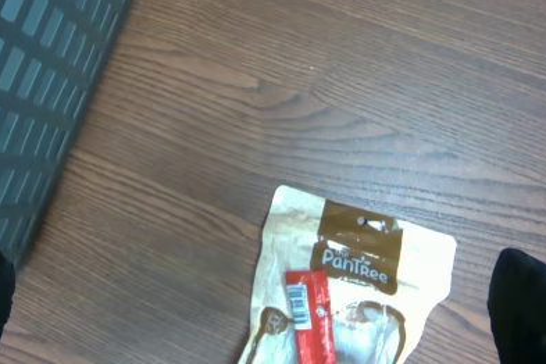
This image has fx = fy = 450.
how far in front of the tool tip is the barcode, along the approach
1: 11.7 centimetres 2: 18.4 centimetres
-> 2
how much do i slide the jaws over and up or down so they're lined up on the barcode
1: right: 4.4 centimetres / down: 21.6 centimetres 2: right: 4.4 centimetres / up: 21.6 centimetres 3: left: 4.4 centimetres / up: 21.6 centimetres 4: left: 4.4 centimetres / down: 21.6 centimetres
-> 1
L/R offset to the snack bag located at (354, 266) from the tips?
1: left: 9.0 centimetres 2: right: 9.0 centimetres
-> 2
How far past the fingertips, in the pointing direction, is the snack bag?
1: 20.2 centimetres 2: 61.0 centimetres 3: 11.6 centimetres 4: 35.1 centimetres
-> 1
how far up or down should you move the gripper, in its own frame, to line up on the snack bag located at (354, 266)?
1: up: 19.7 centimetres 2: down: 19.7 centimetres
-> 2
